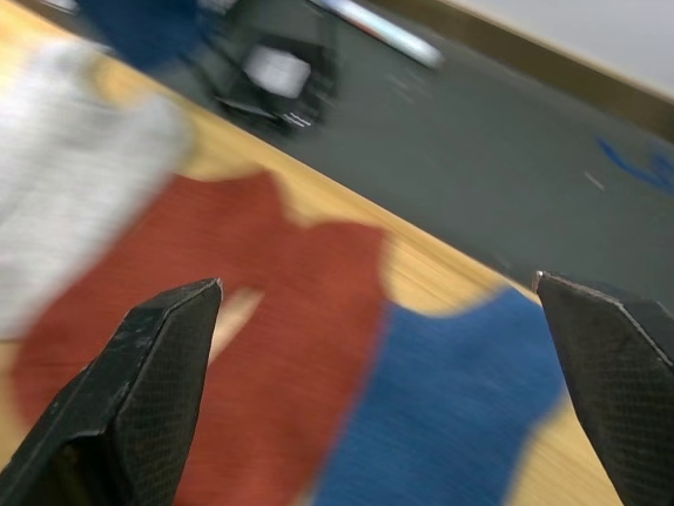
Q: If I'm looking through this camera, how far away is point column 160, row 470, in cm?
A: 7.0 centimeters.
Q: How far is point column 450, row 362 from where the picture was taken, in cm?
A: 24.6 centimeters.
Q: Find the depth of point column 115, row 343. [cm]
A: 7.1 centimeters.
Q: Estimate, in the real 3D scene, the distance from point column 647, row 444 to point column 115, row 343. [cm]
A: 8.2 centimeters.
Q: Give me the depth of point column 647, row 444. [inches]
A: 2.7 inches.
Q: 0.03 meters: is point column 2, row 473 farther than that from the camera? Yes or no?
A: Yes.
